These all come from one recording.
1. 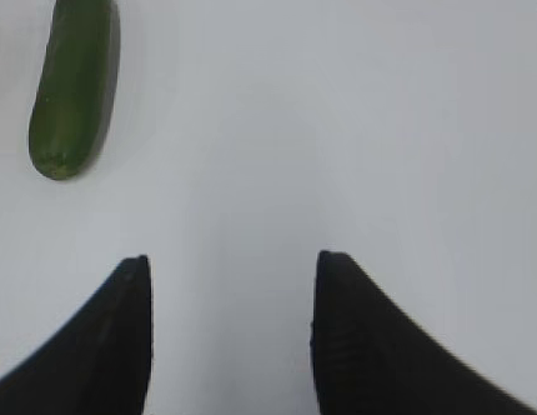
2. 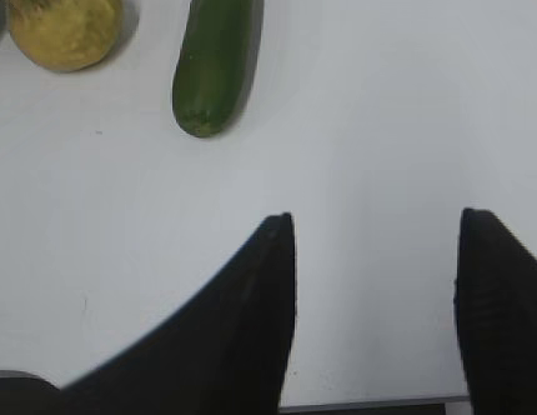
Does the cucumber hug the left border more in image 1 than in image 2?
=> yes
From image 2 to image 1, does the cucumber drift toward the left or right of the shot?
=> left
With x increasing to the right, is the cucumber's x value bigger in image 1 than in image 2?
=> no
